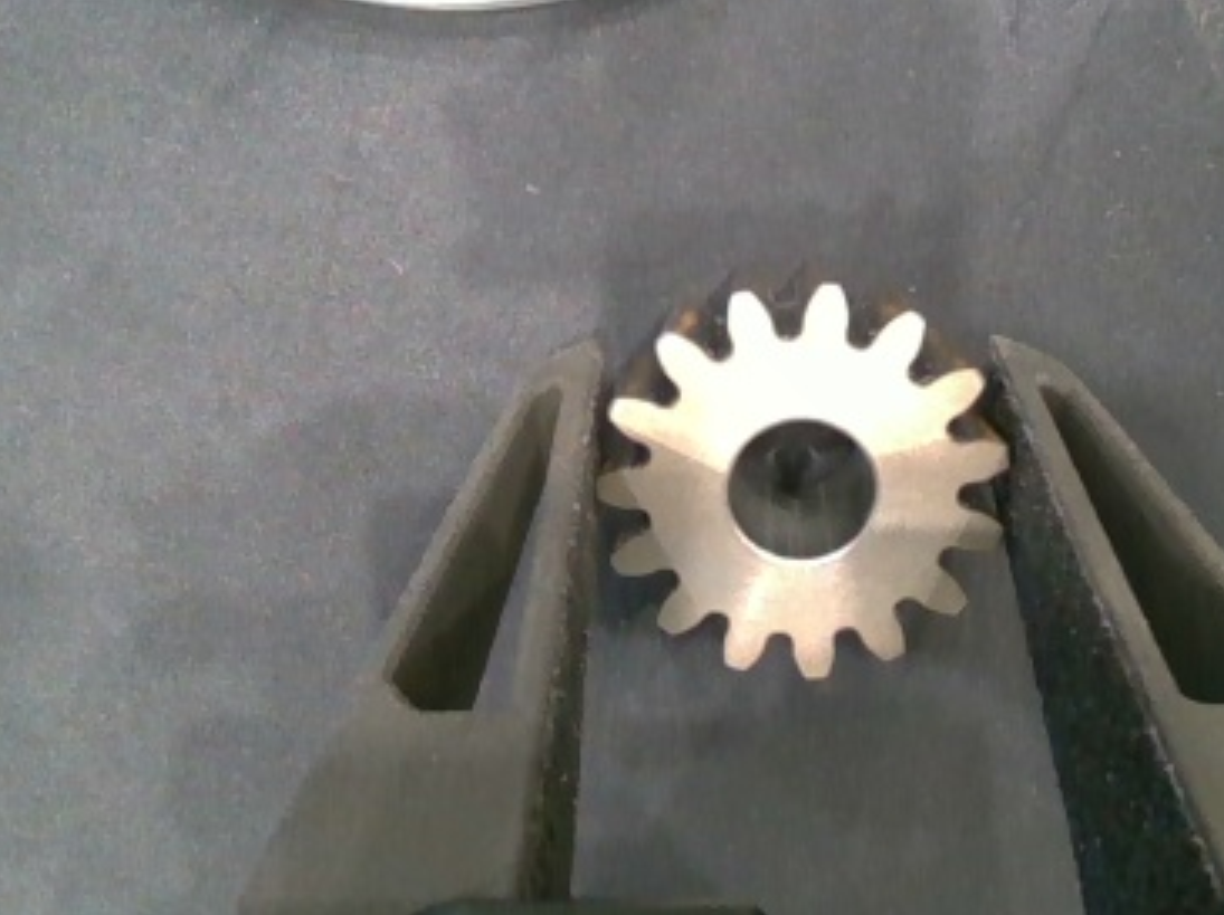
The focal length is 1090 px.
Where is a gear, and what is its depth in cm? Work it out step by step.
Position in the image: (796, 480)
Endpoints: (784, 630), (829, 285)
Size in the image = sqrt((829 - 784)**2 + (630 - 285)**2) = 348 px
Real size ~ 3.8 cm
Depth = focal length * real size / size in the image = 1090 * 3.8 / 348 = 11.9 cm
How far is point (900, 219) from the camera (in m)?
0.13
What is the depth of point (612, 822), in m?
0.15
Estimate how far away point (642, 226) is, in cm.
12.9
